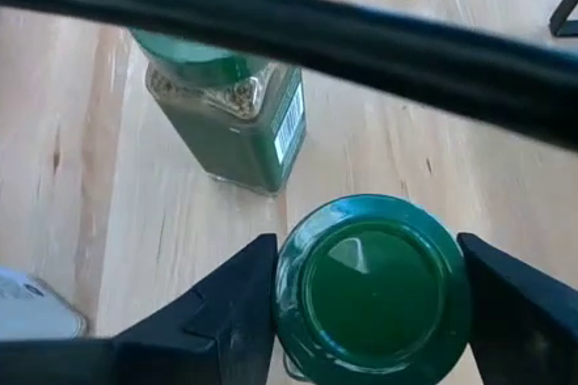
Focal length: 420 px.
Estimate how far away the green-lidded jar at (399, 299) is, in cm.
8.8
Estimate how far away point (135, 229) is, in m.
0.21
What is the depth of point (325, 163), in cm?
22.0
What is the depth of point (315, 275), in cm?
8.8
